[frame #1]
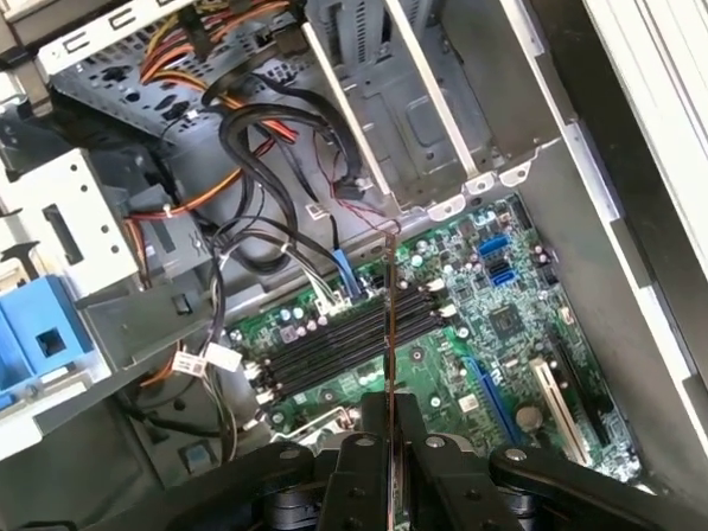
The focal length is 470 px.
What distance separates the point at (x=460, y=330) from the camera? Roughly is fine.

0.35 m

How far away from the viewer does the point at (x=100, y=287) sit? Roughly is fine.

0.21 m

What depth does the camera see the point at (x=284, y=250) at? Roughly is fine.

0.30 m

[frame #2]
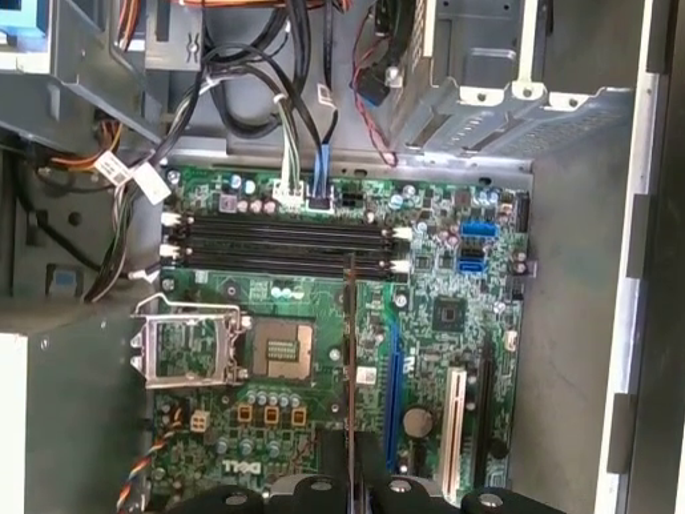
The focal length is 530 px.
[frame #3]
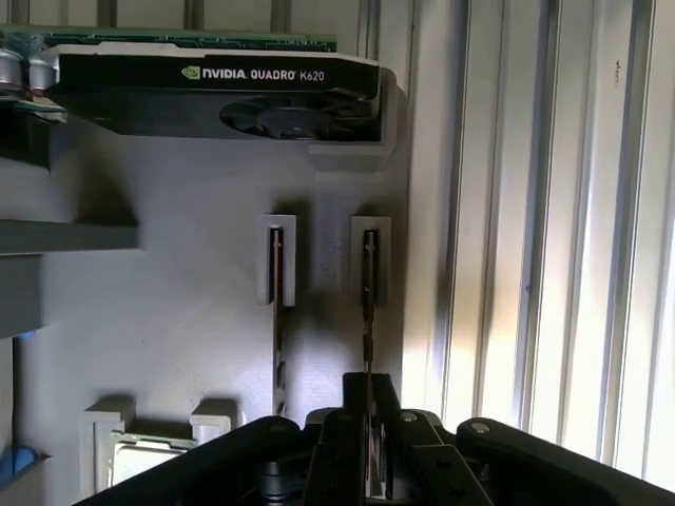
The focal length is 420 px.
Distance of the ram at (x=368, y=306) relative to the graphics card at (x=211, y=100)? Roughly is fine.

0.10 m

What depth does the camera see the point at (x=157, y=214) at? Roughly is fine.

0.18 m

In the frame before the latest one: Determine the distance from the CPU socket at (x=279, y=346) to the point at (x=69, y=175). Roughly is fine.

0.19 m

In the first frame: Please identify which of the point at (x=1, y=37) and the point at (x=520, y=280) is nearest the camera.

the point at (x=1, y=37)

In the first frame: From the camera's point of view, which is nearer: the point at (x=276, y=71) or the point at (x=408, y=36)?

the point at (x=408, y=36)

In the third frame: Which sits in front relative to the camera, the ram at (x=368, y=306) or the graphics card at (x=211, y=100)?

the graphics card

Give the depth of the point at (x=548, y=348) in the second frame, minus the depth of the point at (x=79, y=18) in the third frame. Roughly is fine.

0.14 m

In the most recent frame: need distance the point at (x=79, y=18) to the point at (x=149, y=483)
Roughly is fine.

0.20 m

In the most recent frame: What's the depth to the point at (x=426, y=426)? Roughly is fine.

0.11 m

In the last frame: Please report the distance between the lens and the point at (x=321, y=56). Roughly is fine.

0.10 m

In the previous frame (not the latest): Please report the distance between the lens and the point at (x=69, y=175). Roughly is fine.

0.36 m

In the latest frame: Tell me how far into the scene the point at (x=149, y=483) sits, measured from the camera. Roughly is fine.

0.08 m

